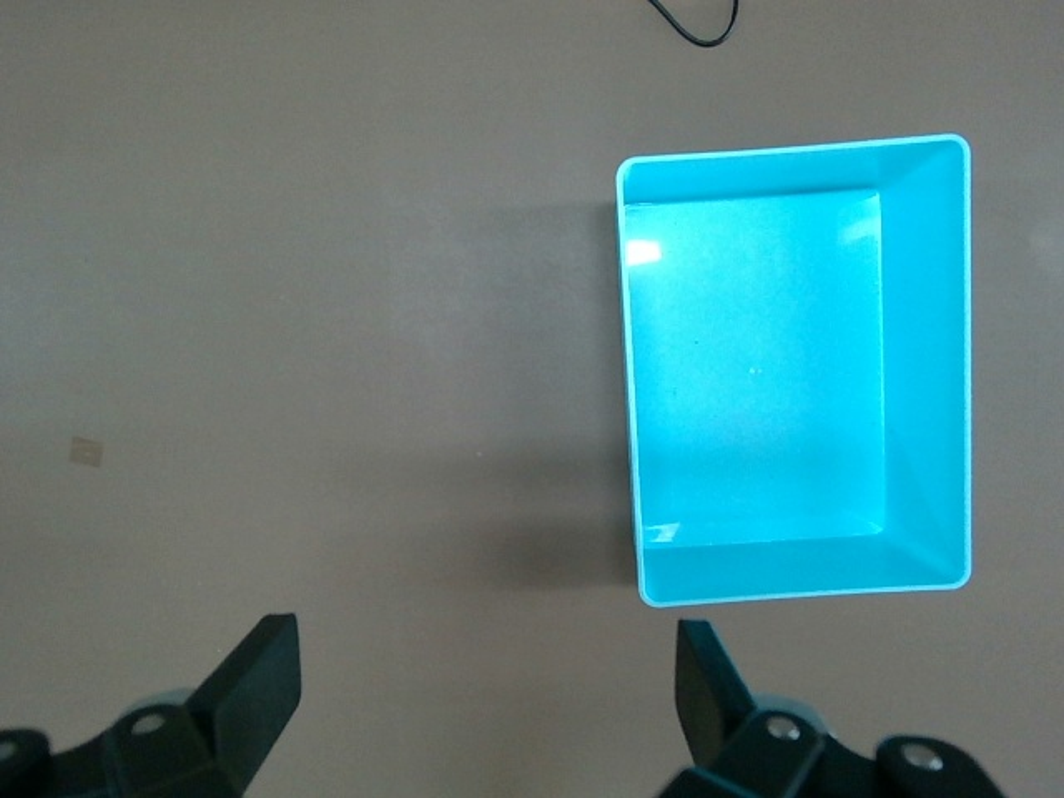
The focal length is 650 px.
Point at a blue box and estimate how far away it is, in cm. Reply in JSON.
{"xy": [795, 278], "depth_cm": 53.9}
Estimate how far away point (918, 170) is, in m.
0.47
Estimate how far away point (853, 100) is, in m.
0.53
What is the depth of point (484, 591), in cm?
57.3
